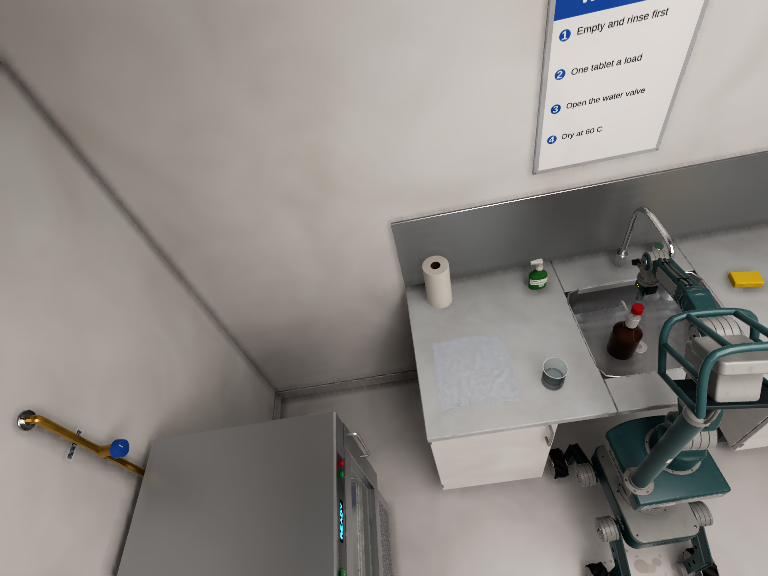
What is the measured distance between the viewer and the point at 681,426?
1.063m

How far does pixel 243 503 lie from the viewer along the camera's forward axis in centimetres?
127.8

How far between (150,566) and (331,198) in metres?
1.286

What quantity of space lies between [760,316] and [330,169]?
1711 millimetres

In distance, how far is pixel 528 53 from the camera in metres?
1.308

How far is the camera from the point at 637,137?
1544 mm

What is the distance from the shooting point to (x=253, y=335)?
7.528 ft

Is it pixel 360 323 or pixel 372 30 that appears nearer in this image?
pixel 372 30

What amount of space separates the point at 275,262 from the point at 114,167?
0.677 m

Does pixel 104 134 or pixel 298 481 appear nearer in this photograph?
pixel 298 481

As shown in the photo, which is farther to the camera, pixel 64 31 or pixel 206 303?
pixel 206 303

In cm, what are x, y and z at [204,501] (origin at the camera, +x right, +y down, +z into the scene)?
(-53.7, 63.9, 130.3)

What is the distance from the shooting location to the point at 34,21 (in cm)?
114.9

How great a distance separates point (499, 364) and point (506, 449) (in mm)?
390

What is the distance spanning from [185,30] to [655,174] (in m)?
1.682

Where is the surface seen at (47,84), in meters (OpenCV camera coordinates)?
(-0.982, -0.594, 1.271)

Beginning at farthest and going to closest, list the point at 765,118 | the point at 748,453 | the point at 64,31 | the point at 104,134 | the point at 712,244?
the point at 748,453 → the point at 712,244 → the point at 765,118 → the point at 104,134 → the point at 64,31

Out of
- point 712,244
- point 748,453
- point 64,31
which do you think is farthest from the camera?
point 748,453

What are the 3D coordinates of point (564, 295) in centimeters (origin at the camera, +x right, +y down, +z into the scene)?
(77.7, 3.2, 187.5)

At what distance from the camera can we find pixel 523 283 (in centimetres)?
195.4

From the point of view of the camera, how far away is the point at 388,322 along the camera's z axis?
2.299 meters

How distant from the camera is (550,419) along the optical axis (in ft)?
5.103

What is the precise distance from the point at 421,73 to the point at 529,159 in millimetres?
528
